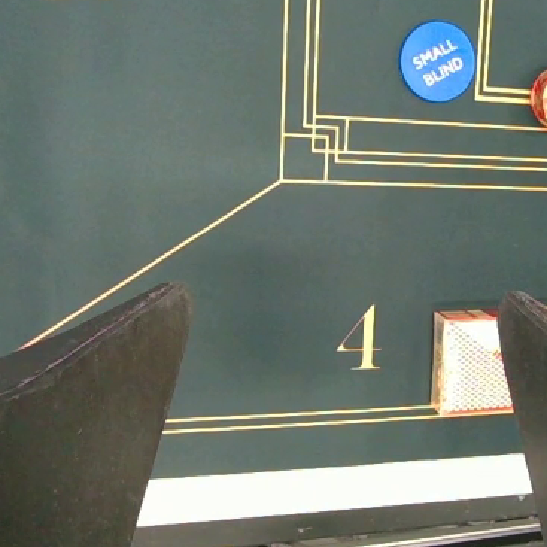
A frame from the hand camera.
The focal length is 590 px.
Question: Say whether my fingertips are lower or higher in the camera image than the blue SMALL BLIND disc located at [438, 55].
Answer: lower

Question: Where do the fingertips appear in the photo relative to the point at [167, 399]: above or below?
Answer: above

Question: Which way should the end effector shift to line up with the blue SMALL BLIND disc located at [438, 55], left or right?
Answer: right

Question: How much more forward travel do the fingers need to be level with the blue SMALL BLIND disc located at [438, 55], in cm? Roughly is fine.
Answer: 23

